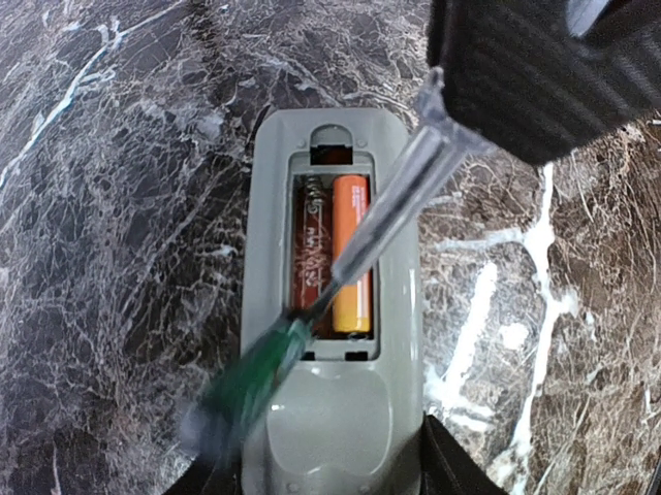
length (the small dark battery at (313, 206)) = 3.6 centimeters
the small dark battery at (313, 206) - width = 1.0 centimeters
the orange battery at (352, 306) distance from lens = 8.7 centimeters
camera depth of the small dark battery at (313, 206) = 9.9 centimeters
